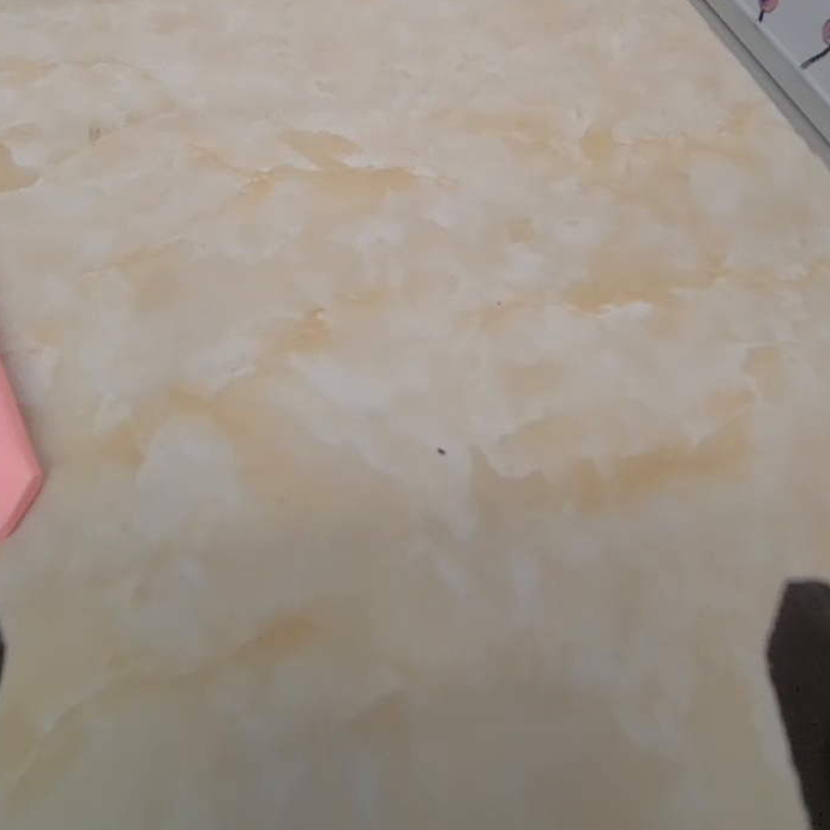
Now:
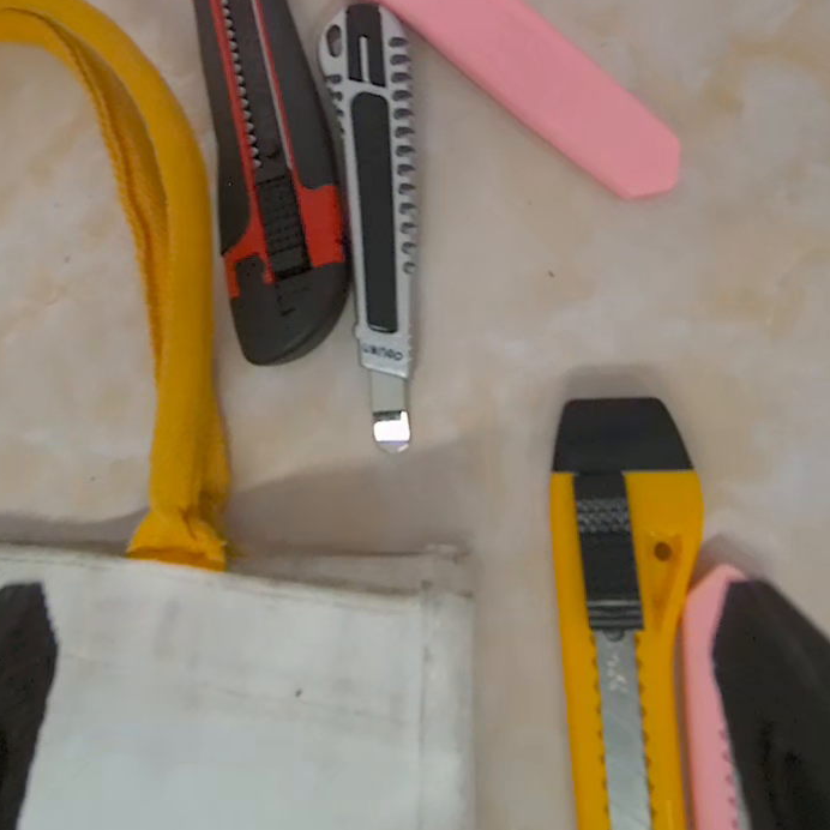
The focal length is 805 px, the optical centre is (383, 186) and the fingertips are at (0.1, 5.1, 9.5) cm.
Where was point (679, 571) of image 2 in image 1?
out of view
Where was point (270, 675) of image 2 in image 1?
out of view
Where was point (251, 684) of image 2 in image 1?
out of view
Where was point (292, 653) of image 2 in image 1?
out of view
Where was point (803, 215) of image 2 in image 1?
[140, 620]
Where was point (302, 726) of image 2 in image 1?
out of view
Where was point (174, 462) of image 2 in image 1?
out of view
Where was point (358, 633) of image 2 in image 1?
out of view
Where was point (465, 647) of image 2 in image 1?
out of view
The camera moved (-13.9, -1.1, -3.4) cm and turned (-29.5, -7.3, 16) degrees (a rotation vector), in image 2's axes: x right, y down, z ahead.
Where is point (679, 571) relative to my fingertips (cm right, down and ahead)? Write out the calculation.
In image 1: out of view, so can't triangulate
Depth ~ 20.5 cm
Right of the camera ~ 7.6 cm
Down from the camera ~ 9.2 cm
From the fingertips = (right, down, depth) - fingertips = (7.6, 9.2, 20.5) - (0.1, 5.1, 9.5) = (7.5, 4.1, 11.0) cm
Between the fingers? no
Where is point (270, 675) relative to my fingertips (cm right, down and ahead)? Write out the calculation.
In image 1: out of view, so can't triangulate
Depth ~ 20.6 cm
Right of the camera ~ -2.9 cm
Down from the camera ~ 11.7 cm
From the fingertips = (right, down, depth) - fingertips = (-2.9, 11.7, 20.6) - (0.1, 5.1, 9.5) = (-3.0, 6.6, 11.1) cm
Between the fingers? no
